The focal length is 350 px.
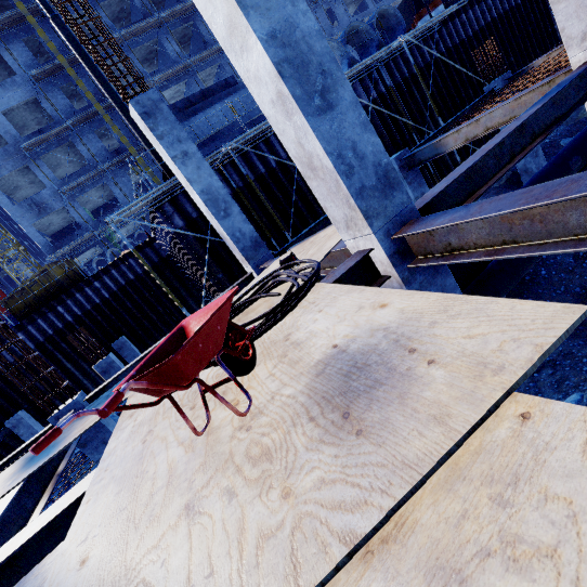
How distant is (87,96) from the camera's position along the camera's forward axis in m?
29.9

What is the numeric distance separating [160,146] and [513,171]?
12.6 metres

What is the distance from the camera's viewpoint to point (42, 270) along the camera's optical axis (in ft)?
59.6

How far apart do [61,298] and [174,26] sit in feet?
99.4

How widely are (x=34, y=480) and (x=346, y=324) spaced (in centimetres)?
505

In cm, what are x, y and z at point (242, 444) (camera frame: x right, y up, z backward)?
(-25, -74, -166)

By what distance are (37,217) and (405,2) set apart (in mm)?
31520

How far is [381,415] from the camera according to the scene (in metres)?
1.23

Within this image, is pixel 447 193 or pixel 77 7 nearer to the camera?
pixel 447 193

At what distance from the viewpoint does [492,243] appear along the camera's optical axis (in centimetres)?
277

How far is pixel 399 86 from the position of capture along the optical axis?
1499 centimetres

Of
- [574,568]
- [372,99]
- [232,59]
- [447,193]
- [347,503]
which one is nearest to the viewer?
[574,568]

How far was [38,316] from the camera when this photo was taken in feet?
56.4

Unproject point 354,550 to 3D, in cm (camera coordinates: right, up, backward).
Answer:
(16, -68, -87)

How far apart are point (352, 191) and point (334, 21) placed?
5023 centimetres

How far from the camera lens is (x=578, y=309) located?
3.57 ft

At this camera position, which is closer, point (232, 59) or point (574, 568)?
point (574, 568)

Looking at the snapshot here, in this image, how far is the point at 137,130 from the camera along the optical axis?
1205 centimetres

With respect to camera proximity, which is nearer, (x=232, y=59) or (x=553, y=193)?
(x=553, y=193)

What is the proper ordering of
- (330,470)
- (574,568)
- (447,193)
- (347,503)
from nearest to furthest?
(574,568), (347,503), (330,470), (447,193)

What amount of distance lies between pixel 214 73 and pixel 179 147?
37593mm

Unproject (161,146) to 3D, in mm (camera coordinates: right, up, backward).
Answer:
(-2695, 3007, -7470)

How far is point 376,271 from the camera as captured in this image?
12.4ft
